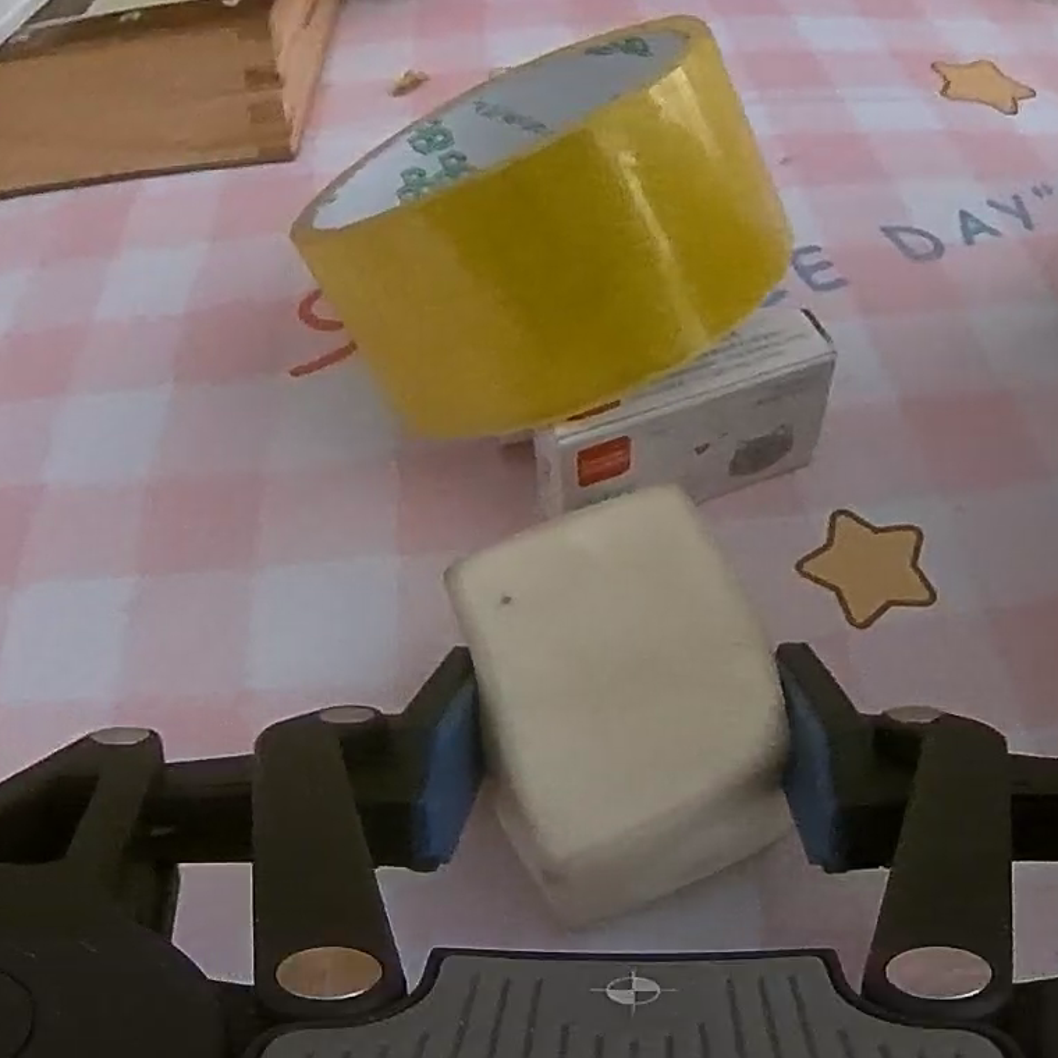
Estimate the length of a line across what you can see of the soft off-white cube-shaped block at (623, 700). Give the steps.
True size ≈ 5.3 cm
Opposite edges: (562, 516), (686, 887)
Size in the image = √((686 - 562)² + (887 - 516)²) = 391 px
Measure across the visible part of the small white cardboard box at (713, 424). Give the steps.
True size ≈ 5.8 cm
Opposite edges: (553, 514), (834, 358)
Size in the image = √((834 - 553)² + (514 - 358)²) = 321 px
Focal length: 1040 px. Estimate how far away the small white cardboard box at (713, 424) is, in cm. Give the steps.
Distance from the camera = focal length × true size / size in the image = 1040 × 5.8 / 321 = 18.8 cm
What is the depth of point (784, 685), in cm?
12.6
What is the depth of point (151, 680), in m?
0.168
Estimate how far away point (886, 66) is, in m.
0.323
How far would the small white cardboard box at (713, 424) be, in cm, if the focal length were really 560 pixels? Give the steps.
Distance from the camera = focal length × true size / size in the image = 560 × 5.8 / 321 = 10.1 cm
